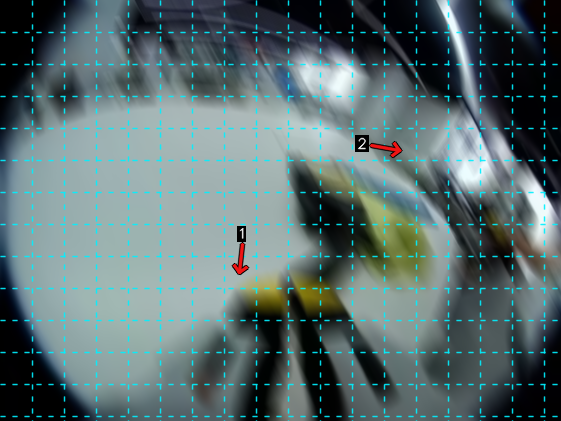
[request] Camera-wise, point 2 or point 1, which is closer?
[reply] Of point 2 and point 1, the shallower in depth is point 1.
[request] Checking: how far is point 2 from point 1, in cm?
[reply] The real-world distance between point 2 and point 1 is approximately 558.9cm.
